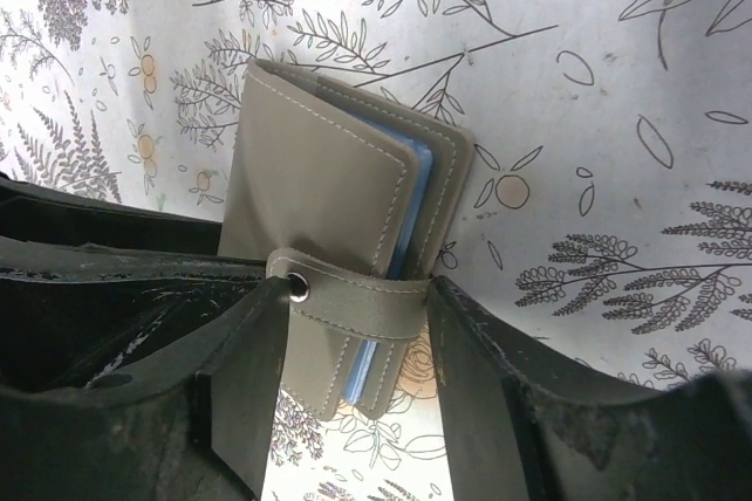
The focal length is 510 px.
The blue credit card located at (425, 158) sits on which side of the fingers, left or right?
1) right
2) left
Answer: 1) right
Forward gap along the approach axis between gripper tips and the card holder located at (325, 173) in millimeters?
Answer: 23 millimetres
how far do I still have to push forward to be even with the blue credit card located at (425, 158)
In millimeters, please.
Answer: 21 millimetres
Within 10 millimetres, is the end effector aimed at the card holder located at (325, 173)?
1) No
2) Yes
Answer: 1) No
